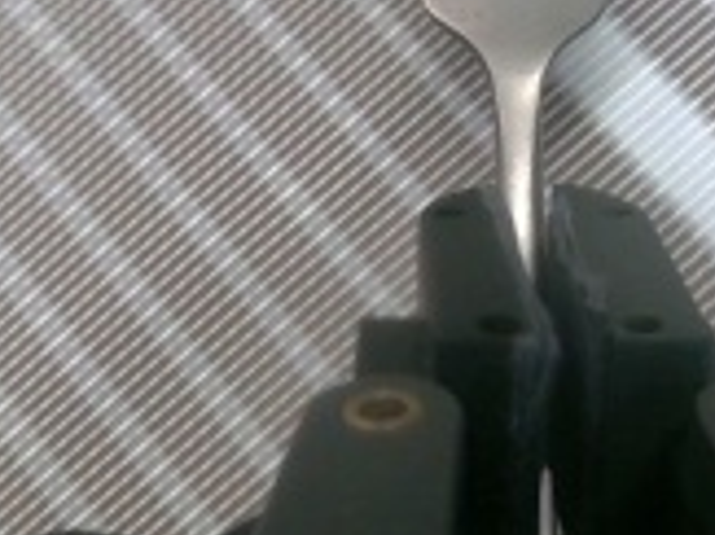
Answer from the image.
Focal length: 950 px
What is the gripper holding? A metal utensil, by its handle
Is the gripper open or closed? The gripper is closed on an object.
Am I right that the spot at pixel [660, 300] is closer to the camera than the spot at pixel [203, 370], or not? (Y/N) Y.
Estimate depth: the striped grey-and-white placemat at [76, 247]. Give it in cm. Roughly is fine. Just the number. 14
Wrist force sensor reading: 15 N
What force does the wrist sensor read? 15 N
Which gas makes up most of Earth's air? Nitrogen
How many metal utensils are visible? Just one
